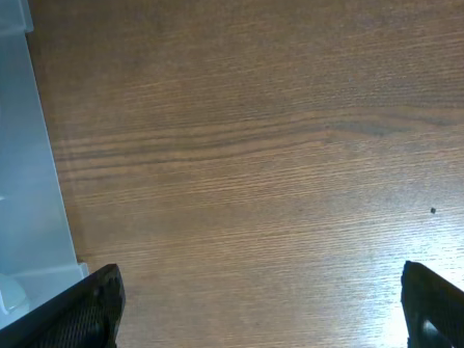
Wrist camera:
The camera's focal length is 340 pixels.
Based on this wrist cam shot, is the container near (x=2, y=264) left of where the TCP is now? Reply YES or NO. YES
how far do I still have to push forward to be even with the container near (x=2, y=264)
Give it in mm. 162
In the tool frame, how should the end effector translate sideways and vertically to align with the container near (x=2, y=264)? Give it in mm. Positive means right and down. -229, 141
